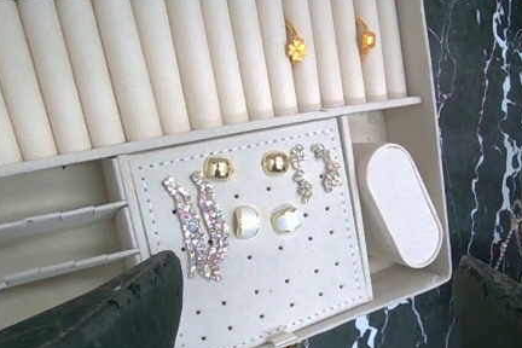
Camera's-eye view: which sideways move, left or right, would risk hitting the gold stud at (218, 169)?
left
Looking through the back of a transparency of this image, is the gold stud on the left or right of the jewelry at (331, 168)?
right
